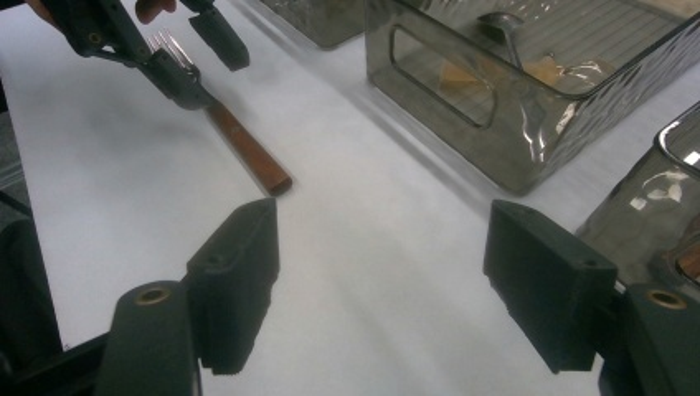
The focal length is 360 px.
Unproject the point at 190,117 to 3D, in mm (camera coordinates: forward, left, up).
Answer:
(269, 119, 62)

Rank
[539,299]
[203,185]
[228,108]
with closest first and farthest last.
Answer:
1. [539,299]
2. [203,185]
3. [228,108]

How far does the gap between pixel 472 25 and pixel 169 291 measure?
1.078 feet

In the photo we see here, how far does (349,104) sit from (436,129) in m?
0.070

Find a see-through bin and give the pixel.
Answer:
(530, 108)

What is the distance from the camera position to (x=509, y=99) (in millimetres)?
174

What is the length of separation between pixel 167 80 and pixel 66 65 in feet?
0.588

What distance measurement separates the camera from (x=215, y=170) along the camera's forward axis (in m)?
0.240

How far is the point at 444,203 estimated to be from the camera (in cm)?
21.5

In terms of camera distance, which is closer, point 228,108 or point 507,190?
point 507,190

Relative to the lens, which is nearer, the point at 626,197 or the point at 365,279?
the point at 626,197

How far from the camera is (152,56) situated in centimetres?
20.3

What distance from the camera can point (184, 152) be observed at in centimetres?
25.0

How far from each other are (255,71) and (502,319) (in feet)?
0.839

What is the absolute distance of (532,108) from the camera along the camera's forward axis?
6.53 inches

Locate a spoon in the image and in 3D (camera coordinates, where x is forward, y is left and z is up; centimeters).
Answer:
[504,18], at (29.7, -13.0, 15.1)

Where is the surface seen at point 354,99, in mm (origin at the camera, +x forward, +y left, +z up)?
(271, -4, 75)

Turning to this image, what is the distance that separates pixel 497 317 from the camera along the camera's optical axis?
0.176 m

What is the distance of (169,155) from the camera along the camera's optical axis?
24.9 cm
